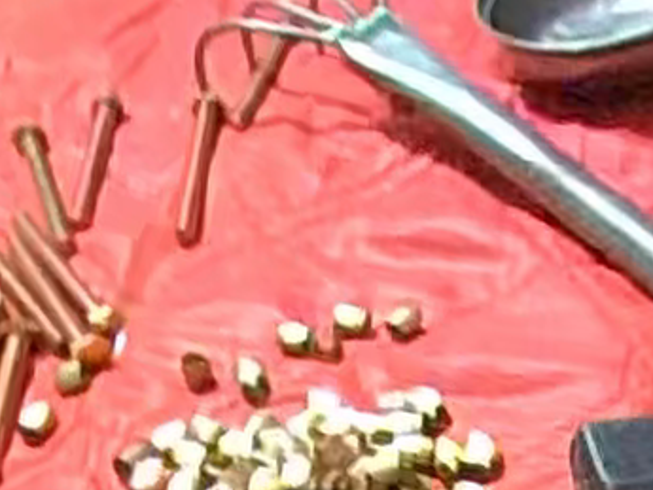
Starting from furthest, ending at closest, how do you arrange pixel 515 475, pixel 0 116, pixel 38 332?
pixel 0 116 → pixel 38 332 → pixel 515 475

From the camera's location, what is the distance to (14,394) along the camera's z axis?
0.597m

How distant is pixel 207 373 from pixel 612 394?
0.164m

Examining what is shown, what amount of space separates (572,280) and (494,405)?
0.253 feet

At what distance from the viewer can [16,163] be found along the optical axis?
2.387 feet

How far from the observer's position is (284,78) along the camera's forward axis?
0.747m

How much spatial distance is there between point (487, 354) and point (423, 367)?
0.085 feet

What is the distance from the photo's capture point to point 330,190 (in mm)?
673

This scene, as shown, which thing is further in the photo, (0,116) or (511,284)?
(0,116)

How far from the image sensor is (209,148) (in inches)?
28.05

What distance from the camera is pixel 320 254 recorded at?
63.3 centimetres

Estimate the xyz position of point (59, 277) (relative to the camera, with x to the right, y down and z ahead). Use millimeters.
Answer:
(-116, 15, 658)

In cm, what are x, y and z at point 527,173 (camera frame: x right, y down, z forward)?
(8.6, -3.1, 61.2)

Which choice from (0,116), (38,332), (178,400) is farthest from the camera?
(0,116)

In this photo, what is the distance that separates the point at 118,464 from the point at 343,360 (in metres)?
0.095

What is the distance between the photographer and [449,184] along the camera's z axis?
2.122 ft

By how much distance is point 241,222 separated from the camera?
2.200 ft

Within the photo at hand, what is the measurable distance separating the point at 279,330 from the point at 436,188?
0.110 meters

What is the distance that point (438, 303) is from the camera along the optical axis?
587 millimetres

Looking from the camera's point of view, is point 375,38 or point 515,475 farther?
point 375,38

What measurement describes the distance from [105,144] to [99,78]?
2.70 inches

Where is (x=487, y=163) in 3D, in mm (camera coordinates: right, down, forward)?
(71, -36, 630)

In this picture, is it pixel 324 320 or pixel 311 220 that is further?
pixel 311 220
